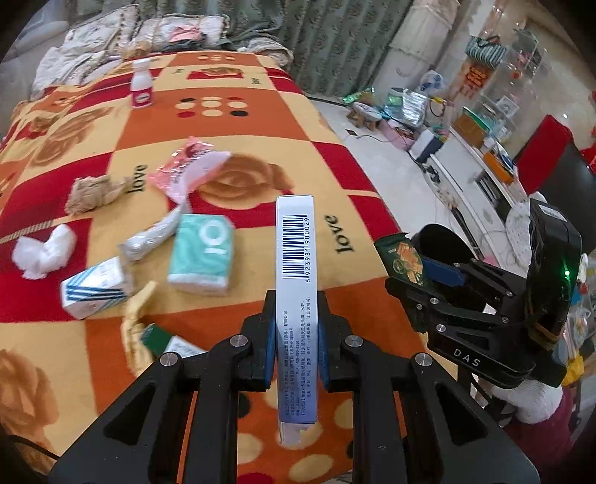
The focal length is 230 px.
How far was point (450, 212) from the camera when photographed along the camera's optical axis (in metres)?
1.399

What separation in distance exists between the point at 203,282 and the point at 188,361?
0.362ft

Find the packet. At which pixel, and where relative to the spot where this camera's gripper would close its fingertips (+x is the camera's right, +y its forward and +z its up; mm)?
(402,261), offset (90, 47, 20)

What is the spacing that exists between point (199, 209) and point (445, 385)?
0.256m

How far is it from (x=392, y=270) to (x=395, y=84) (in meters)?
2.342

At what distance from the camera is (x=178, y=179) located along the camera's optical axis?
0.221 meters

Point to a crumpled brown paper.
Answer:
[91,194]

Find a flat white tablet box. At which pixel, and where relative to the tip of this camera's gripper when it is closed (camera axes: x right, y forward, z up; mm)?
[296, 283], offset (1, -31, 17)

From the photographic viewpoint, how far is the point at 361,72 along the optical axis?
1804 mm

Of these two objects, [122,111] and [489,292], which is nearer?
[489,292]

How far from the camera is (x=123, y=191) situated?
22.0 cm

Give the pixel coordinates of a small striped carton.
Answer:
(95, 289)

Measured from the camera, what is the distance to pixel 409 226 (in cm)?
113.0

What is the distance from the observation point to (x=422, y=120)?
1595mm

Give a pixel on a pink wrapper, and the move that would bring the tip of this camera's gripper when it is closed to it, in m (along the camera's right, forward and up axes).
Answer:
(186, 168), offset (-0.120, 0.094, 0.118)

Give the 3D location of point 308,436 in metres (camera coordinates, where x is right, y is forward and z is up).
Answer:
(0.011, 0.142, -0.162)

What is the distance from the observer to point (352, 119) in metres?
1.718

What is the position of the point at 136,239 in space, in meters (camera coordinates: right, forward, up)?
(-0.146, 0.175, 0.003)

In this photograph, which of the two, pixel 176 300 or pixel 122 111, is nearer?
pixel 176 300

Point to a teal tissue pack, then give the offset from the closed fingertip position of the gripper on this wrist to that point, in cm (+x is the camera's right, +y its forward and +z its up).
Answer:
(201,253), offset (-8.0, 5.4, 2.6)

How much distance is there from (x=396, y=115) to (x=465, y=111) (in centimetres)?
65.7

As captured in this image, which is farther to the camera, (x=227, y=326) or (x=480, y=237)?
(x=480, y=237)

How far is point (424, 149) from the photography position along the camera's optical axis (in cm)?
156.7
